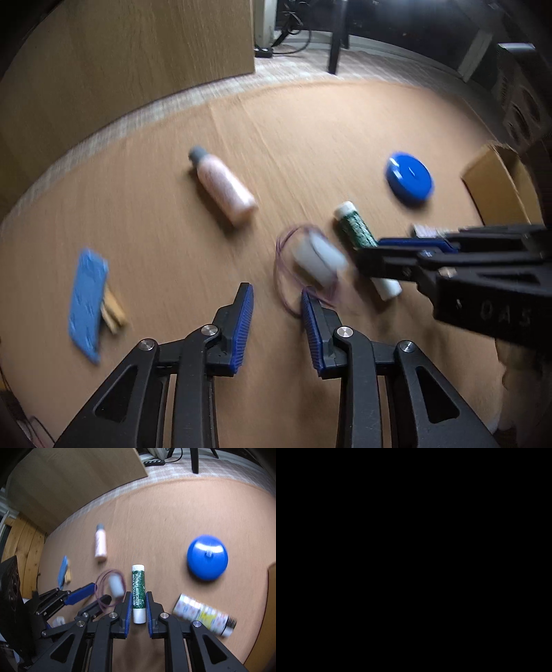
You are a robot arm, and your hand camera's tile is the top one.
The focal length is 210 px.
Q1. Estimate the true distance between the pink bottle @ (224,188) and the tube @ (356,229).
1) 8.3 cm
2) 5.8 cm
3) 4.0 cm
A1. 1) 8.3 cm

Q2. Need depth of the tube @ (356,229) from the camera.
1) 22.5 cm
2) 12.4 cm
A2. 2) 12.4 cm

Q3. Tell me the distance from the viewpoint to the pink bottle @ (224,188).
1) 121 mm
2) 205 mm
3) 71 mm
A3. 1) 121 mm

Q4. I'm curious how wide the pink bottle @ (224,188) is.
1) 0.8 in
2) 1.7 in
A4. 1) 0.8 in

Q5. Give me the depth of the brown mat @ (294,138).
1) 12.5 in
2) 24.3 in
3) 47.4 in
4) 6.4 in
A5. 4) 6.4 in

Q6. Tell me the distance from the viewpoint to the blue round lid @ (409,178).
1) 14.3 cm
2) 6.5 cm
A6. 1) 14.3 cm

